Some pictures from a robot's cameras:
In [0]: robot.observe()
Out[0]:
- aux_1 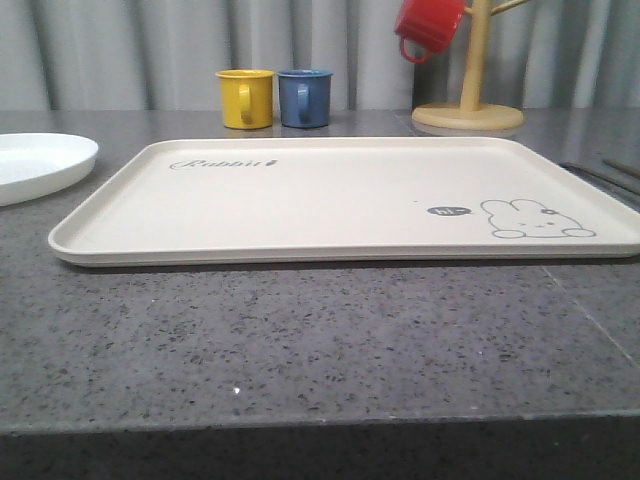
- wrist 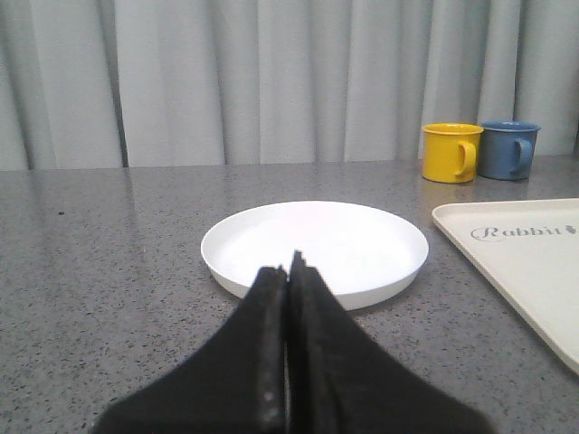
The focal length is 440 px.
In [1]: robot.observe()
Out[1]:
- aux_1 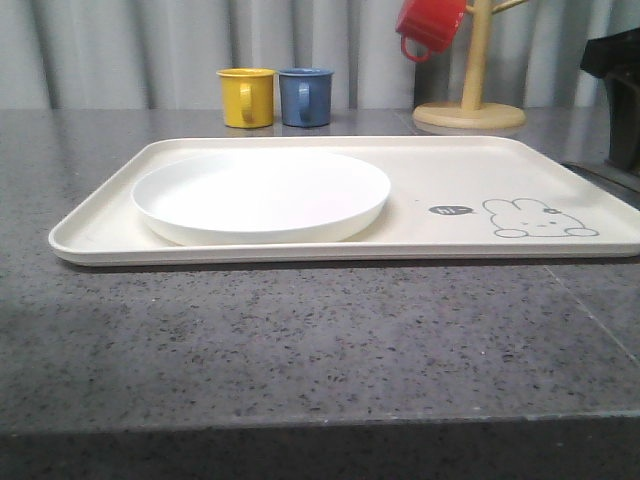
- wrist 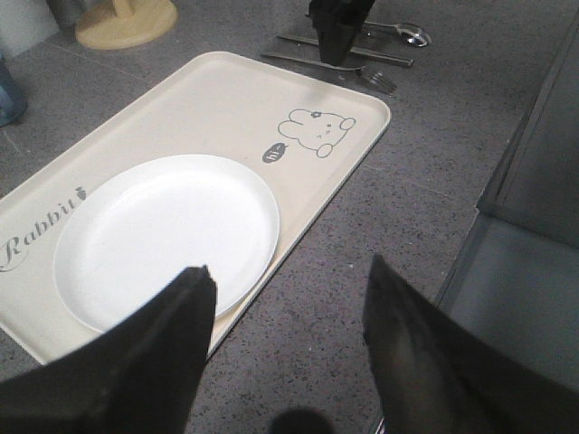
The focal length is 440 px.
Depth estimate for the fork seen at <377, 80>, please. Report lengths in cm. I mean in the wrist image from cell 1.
around 51.4 cm
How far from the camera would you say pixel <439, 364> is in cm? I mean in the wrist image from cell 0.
around 25.0 cm
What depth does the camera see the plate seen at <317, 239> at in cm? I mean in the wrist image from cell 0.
around 42.0 cm
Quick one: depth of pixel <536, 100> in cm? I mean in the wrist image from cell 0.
around 69.5 cm
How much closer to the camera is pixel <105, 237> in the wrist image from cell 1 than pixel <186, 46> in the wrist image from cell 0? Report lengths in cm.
25.6 cm
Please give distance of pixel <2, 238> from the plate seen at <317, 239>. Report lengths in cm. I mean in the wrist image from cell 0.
around 31.3 cm
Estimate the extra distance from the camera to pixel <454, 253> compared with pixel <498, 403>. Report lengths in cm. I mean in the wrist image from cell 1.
around 29.0 cm
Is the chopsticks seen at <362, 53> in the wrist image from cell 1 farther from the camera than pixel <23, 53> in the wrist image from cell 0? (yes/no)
no
